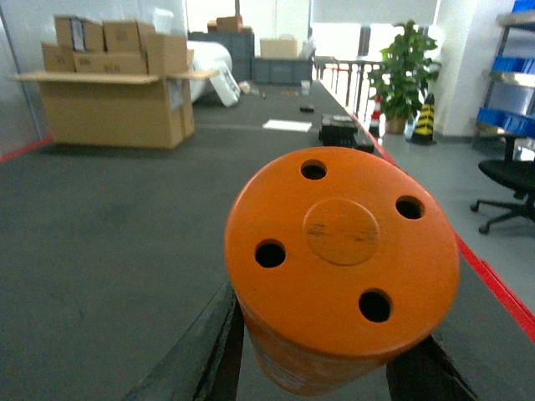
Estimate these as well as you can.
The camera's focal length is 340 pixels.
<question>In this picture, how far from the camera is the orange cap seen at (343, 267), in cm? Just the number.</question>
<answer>6.5</answer>
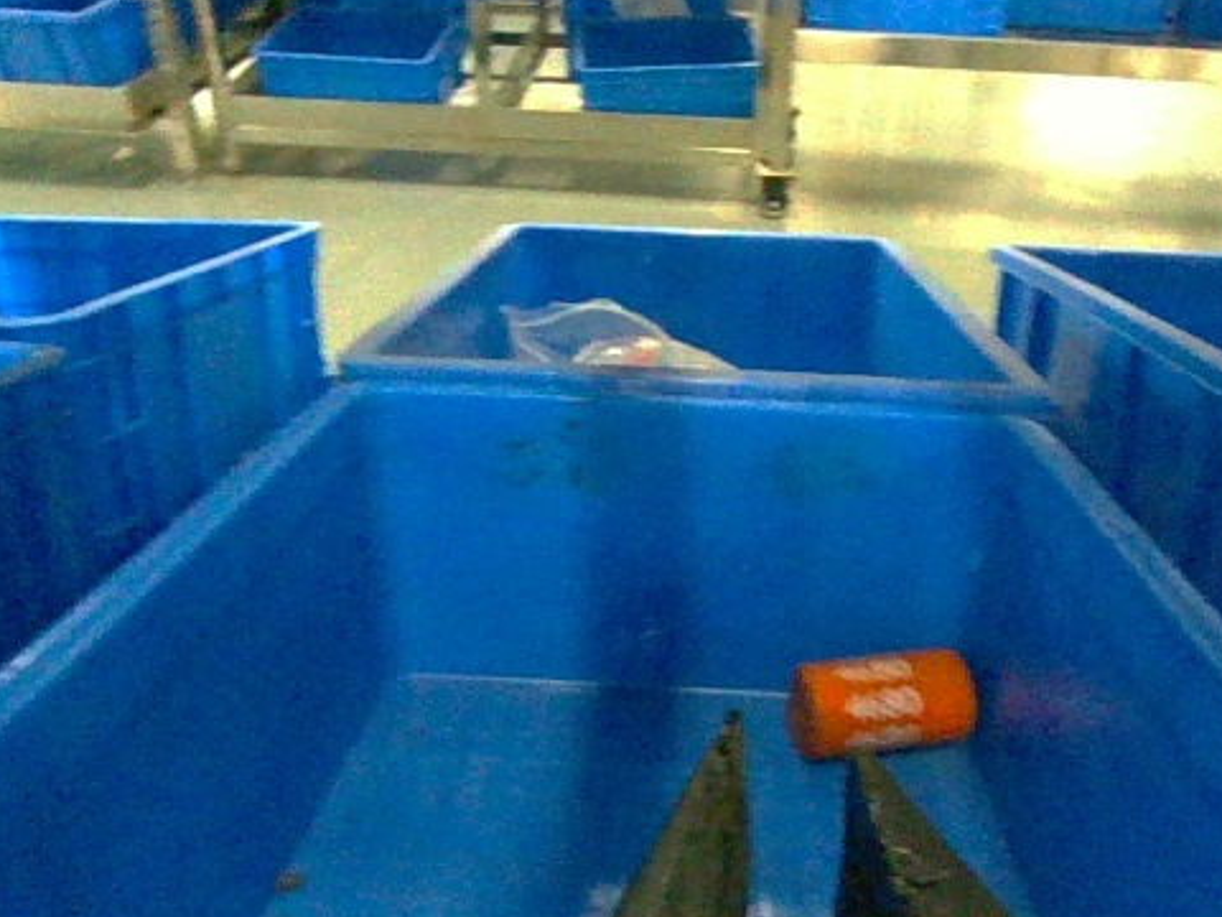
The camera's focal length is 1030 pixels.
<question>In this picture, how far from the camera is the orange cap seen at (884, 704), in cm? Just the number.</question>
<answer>46.6</answer>
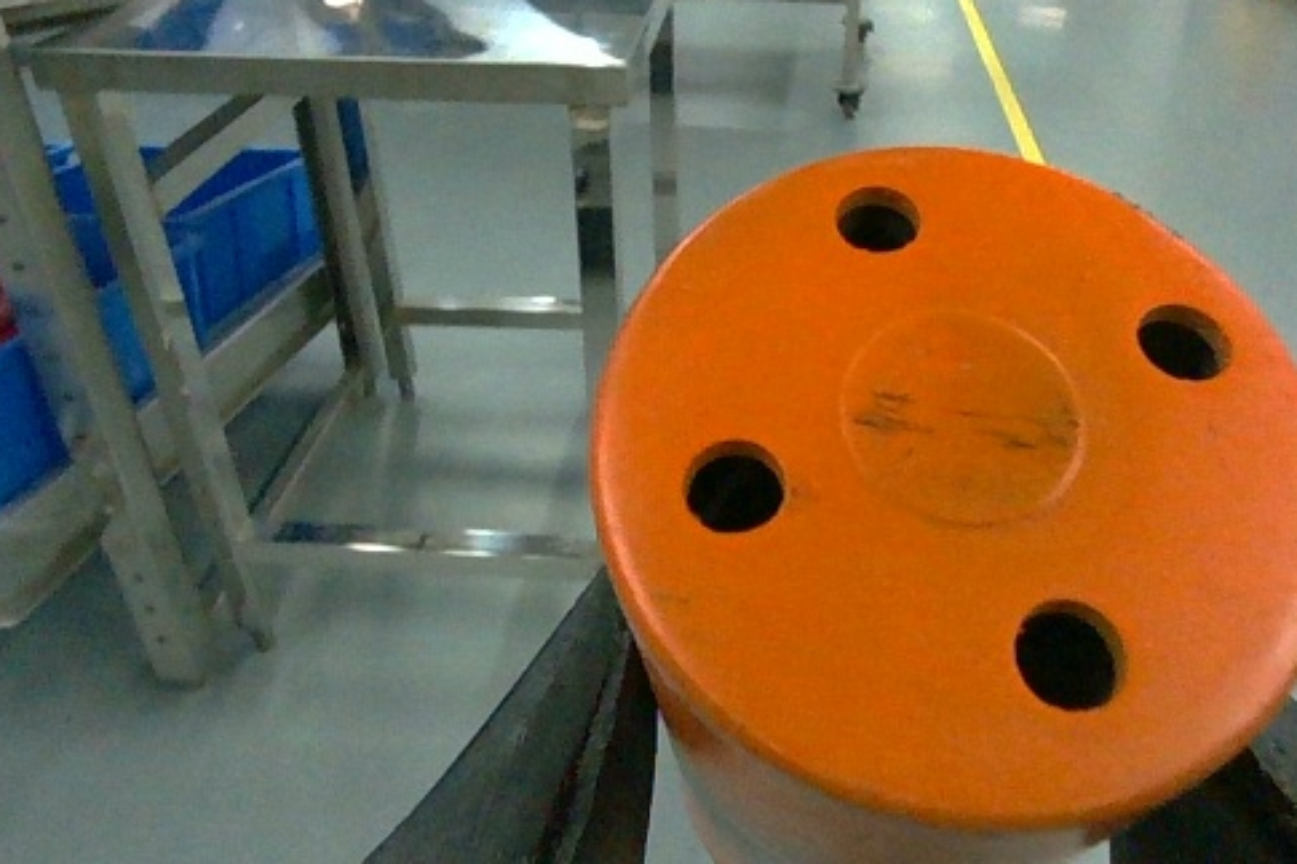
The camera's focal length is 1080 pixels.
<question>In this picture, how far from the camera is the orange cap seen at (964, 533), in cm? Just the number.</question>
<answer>6.3</answer>
